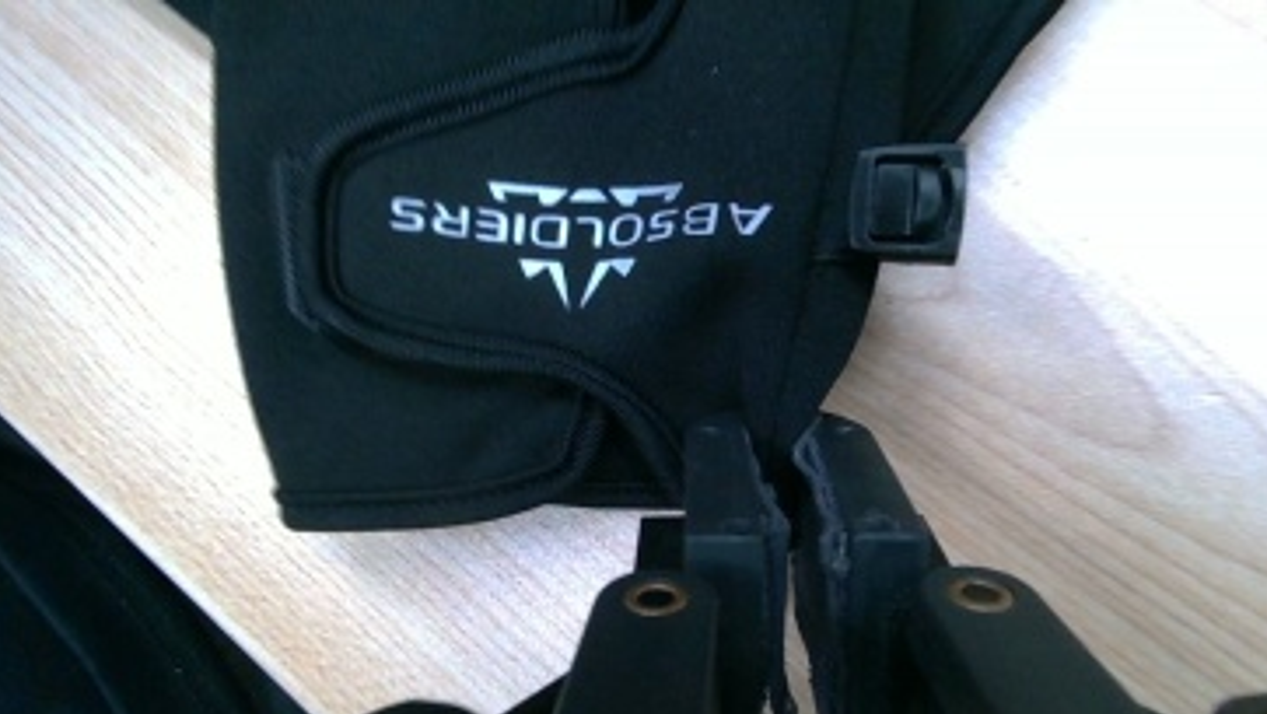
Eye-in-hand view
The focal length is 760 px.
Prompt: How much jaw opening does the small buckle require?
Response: 1.1 cm

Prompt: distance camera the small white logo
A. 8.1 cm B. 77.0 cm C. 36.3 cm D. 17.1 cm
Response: A

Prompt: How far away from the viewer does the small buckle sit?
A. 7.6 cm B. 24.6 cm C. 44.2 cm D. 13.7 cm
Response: A

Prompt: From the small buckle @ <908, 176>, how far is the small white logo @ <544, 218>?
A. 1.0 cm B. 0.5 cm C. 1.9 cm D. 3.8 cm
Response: D

